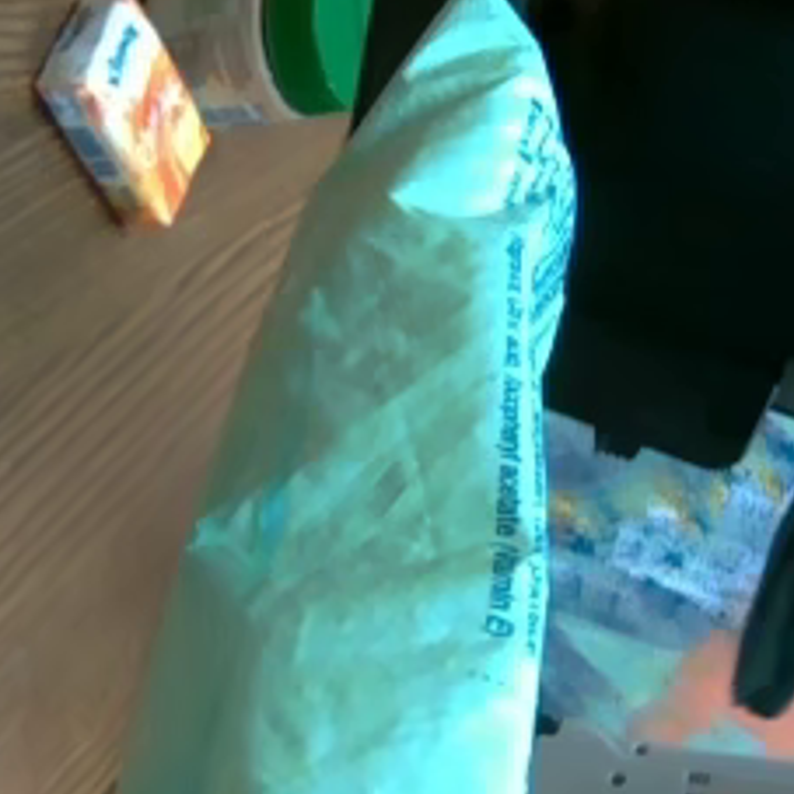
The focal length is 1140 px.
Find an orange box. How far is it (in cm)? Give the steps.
Pixel: (110, 89)
Endpoints: (70, 18), (180, 201)
Span in the image = √((180 - 70)² + (201 - 18)²) = 214 px
Actual span ≈ 7.9 cm
Depth = focal length · actual span / span in the image = 1140 · 7.9 / 214 = 42.1 cm
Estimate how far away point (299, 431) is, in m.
0.084
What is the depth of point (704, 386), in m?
0.177
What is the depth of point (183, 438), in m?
0.523
